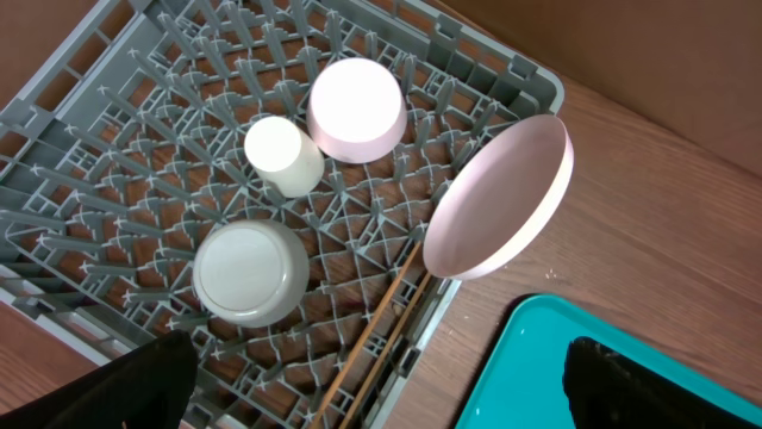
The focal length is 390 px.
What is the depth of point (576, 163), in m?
0.511
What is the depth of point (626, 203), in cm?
50.3
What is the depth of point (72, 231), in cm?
46.6
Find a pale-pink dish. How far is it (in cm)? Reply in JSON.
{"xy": [501, 200], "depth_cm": 38.8}
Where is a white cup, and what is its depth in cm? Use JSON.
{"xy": [250, 262], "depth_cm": 37.7}
